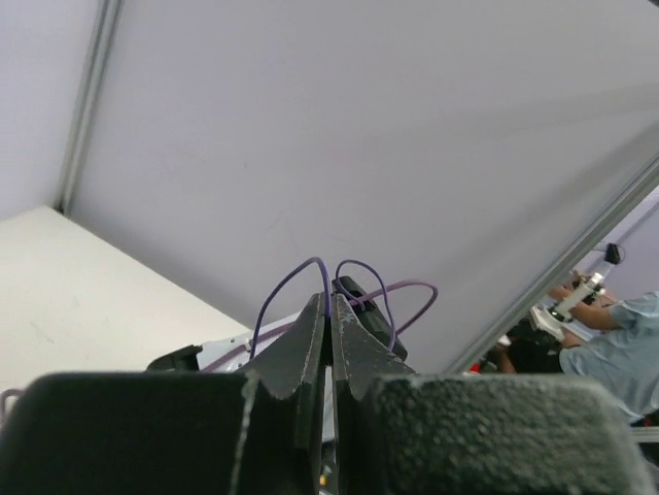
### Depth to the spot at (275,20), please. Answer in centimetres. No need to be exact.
74 cm

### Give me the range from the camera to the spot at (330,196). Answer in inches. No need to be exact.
34 in

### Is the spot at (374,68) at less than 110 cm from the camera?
yep

